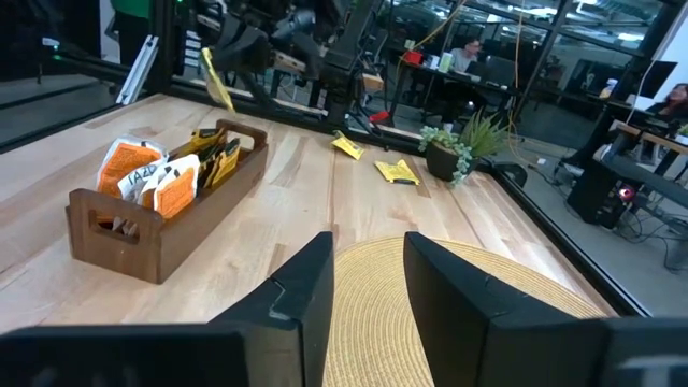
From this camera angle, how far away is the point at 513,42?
3.844m

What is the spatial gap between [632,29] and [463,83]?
172.7 cm

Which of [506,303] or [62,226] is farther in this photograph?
[62,226]

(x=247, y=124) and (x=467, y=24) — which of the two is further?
(x=467, y=24)

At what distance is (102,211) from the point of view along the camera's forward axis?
0.834ft

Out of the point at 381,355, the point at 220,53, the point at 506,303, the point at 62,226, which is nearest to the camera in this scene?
the point at 506,303

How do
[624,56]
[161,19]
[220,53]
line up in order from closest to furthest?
[220,53]
[161,19]
[624,56]

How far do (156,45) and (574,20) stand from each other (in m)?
4.539

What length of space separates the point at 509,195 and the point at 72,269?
26.71 inches

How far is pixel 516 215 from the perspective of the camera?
598 mm

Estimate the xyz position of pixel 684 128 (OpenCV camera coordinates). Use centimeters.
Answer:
(300.3, -55.6, 302.7)

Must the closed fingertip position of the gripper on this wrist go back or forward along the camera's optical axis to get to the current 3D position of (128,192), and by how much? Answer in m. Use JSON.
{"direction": "forward", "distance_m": 0.155}

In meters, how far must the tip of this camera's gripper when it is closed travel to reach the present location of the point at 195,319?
0.207

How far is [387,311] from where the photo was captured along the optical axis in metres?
0.316

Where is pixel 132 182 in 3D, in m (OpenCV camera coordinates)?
(-0.161, -0.008, 0.267)

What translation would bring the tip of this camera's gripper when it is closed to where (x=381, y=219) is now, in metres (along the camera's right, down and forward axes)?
(0.042, 0.018, 0.357)

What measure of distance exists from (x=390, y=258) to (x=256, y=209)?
0.549 feet

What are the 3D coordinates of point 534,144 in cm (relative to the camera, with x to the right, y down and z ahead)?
(235.1, -57.7, 421.5)

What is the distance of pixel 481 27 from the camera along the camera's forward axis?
3.837 m

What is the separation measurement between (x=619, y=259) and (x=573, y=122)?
2.012 metres

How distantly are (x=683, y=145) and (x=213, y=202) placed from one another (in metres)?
3.668

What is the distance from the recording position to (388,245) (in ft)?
1.359

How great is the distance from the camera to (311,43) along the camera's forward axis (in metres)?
0.423

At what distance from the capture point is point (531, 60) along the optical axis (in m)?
3.870

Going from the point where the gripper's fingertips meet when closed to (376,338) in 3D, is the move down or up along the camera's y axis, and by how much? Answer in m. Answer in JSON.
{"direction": "down", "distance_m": 0.101}

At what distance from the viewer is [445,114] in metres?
4.118

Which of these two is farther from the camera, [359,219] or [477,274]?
[359,219]
